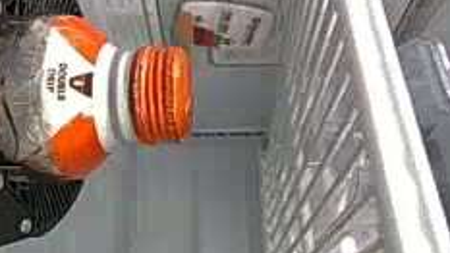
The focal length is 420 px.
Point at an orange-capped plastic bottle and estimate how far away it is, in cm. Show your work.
Pixel: (28, 95)
Endpoints: (27, 26), (27, 165)
Size in pixels = 165 - 26 = 139 px
Real size ≈ 4.8 cm
Depth = focal length · real size / size in pixels = 420 · 4.8 / 139 = 14.5 cm
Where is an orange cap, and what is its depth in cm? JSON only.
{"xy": [163, 68], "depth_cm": 15.4}
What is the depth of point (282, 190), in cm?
35.7
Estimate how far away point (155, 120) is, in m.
0.154
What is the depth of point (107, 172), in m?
0.483
